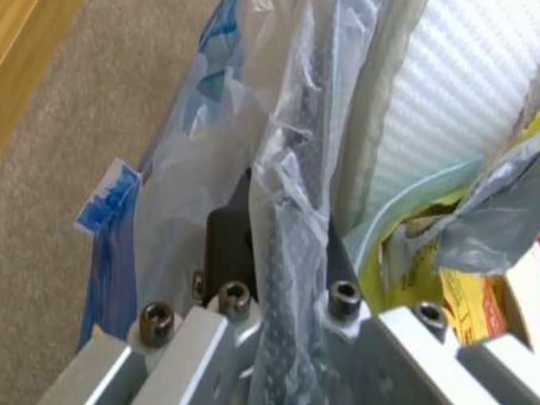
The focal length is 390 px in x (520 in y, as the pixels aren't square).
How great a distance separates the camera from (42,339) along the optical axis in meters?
0.400

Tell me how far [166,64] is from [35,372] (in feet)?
1.117

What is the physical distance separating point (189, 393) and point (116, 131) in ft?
1.542

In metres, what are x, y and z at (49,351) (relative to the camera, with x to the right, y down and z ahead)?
(-0.242, 0.123, 0.400)

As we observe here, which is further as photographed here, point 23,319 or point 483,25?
point 23,319

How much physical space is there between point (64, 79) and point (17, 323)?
23.8cm

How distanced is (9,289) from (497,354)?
0.464m

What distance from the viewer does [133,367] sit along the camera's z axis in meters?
0.081

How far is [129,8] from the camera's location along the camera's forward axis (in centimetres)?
54.6

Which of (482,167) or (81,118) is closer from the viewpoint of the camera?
(482,167)

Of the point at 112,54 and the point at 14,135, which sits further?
the point at 112,54

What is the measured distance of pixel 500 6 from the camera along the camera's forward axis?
13.2 centimetres

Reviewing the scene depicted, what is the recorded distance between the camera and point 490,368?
0.273 feet

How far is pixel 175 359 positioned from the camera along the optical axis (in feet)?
0.254

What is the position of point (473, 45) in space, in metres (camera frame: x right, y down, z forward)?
(0.066, -0.038, 0.134)

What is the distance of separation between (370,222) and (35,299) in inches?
15.90

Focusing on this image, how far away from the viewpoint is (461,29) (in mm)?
130

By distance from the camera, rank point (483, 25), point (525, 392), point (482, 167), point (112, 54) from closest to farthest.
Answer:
point (525, 392) → point (483, 25) → point (482, 167) → point (112, 54)

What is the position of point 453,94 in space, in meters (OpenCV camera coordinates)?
(0.062, -0.027, 0.139)

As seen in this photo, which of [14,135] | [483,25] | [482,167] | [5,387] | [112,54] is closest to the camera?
[483,25]

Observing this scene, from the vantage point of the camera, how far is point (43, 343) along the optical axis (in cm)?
40.0

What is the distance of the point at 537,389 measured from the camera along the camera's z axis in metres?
0.077
